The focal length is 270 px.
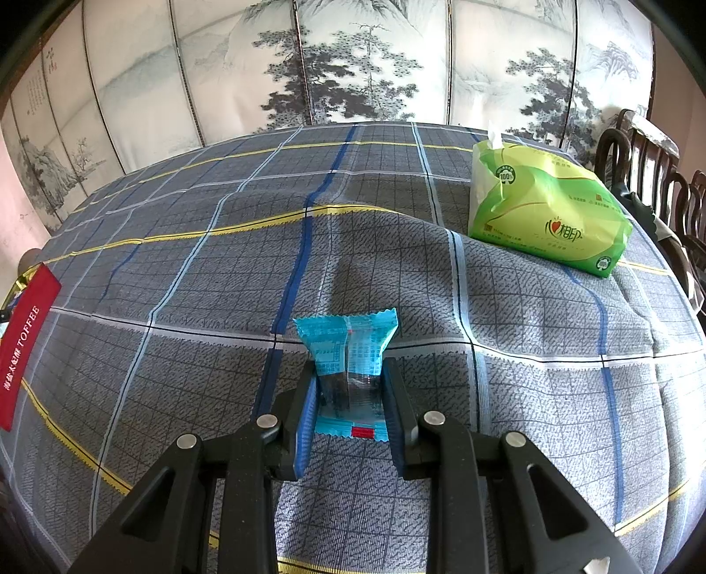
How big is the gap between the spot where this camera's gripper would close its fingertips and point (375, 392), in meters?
0.028

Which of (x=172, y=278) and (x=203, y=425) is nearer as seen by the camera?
(x=203, y=425)

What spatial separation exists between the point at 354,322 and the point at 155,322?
15.2 centimetres

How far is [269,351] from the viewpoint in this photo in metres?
0.140

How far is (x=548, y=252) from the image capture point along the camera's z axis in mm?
159

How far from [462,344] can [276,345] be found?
3.90 inches

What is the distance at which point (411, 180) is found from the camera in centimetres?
25.4

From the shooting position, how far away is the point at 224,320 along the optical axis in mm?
155

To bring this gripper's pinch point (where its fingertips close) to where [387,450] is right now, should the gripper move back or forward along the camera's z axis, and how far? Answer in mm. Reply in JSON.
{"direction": "back", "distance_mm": 25}

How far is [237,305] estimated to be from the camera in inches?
6.39

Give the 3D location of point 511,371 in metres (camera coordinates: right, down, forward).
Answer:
(0.082, 0.037, 0.119)

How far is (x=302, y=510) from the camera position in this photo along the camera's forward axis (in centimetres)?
8.7

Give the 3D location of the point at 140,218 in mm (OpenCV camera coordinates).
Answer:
(-291, -111, 279)

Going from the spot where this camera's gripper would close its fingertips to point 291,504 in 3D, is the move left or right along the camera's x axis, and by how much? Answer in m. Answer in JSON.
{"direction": "left", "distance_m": 0.026}

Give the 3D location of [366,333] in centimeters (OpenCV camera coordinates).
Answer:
(0.6, 1.4, 11.1)

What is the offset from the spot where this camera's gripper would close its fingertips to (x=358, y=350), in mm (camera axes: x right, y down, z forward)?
(2, -16, -22)

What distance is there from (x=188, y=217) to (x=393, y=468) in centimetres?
29.2

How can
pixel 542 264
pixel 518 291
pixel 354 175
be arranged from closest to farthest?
1. pixel 518 291
2. pixel 542 264
3. pixel 354 175

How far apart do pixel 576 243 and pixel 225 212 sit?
299 mm

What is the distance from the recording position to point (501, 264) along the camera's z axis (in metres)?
0.143

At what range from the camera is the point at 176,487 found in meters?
0.044

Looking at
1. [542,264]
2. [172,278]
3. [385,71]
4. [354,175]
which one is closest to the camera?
[542,264]

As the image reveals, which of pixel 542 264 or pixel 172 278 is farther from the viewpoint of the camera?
pixel 172 278

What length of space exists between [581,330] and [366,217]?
16.1 cm

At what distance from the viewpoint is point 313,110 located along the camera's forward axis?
76.7 centimetres

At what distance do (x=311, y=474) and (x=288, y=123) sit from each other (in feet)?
3.370

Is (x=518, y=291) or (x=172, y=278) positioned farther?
(x=172, y=278)
